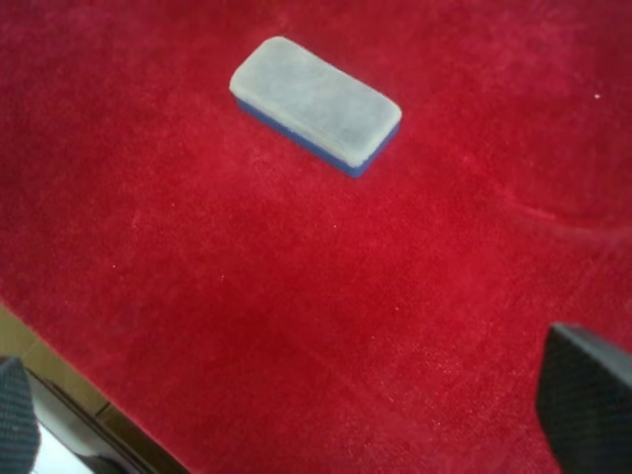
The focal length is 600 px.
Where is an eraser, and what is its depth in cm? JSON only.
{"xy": [330, 113], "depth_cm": 40.1}
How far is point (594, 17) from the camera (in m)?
0.451
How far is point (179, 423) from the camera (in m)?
0.341
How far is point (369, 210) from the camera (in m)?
0.391
